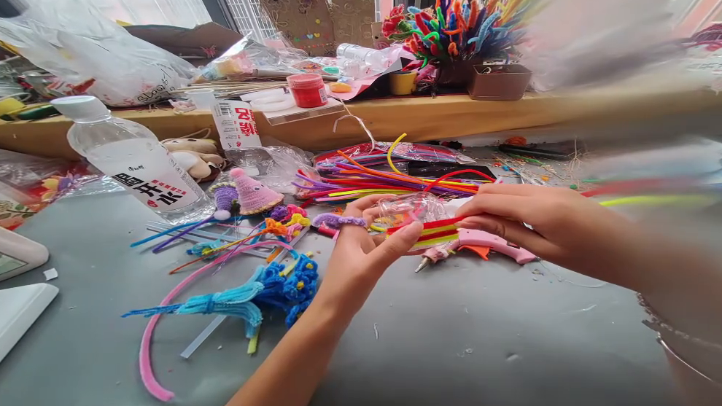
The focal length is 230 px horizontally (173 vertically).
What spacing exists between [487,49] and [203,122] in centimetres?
62.0

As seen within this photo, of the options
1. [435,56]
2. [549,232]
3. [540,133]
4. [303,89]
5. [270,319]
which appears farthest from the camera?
[540,133]

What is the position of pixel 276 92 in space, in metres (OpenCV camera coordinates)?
(-0.159, -0.278, 0.417)

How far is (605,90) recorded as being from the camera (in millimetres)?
398

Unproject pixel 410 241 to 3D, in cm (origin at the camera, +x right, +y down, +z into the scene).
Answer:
(3.4, 3.4, 16.0)

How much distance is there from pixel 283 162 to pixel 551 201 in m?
0.37

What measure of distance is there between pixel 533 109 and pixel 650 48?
332 mm

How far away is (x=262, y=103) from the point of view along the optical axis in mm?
398

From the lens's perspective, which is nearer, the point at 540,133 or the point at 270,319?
the point at 270,319

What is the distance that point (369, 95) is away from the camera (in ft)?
1.57

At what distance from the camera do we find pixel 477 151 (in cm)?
51.8

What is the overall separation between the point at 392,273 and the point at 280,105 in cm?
39.7

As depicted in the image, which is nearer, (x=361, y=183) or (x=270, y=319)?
(x=270, y=319)

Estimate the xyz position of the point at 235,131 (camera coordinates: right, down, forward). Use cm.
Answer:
(-21.2, -16.4, 39.3)

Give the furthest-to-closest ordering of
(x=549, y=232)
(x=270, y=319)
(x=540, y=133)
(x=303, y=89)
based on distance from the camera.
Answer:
(x=540, y=133) > (x=303, y=89) > (x=270, y=319) > (x=549, y=232)

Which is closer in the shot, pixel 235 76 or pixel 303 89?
pixel 303 89

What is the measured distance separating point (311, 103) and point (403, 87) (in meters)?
0.21

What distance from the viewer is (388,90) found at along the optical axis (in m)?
0.46

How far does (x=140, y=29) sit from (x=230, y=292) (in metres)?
0.90

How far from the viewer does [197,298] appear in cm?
24.2

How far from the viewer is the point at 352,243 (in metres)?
0.19

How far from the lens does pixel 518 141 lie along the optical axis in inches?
20.64

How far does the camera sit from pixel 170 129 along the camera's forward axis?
1.545 feet
